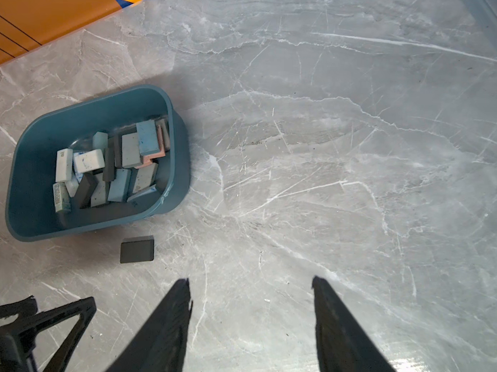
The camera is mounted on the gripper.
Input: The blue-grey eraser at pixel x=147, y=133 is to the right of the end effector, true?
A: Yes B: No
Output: B: No
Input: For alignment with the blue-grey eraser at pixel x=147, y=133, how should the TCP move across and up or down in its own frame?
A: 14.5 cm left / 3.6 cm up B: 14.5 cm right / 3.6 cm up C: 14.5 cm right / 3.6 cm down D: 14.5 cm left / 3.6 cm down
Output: D: 14.5 cm left / 3.6 cm down
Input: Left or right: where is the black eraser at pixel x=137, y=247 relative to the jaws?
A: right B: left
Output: B: left
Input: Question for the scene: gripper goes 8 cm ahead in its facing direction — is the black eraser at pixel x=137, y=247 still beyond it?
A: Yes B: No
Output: A: Yes
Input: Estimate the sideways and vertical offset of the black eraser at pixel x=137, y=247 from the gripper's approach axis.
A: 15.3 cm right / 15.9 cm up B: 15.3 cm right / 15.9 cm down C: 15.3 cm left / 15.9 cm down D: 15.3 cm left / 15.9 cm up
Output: C: 15.3 cm left / 15.9 cm down
